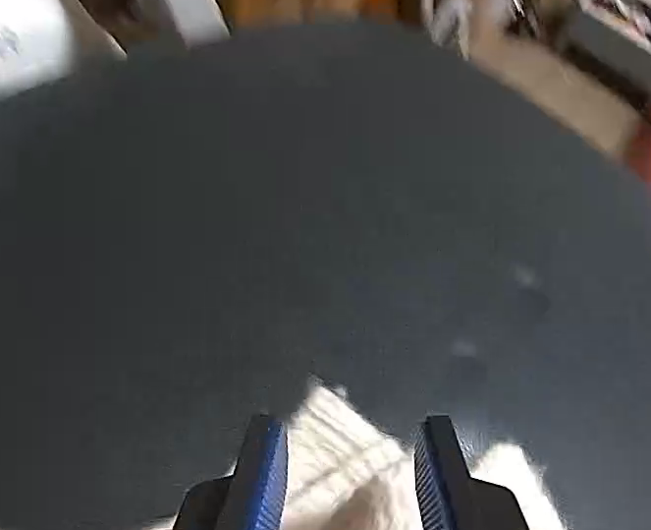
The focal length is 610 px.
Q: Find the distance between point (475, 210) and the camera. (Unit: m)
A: roughly 0.405 metres
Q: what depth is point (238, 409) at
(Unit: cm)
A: roughly 25.0 centimetres
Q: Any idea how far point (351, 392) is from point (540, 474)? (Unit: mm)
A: roughly 103 millimetres
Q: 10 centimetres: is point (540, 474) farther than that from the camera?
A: yes
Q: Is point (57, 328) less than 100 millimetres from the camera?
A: no
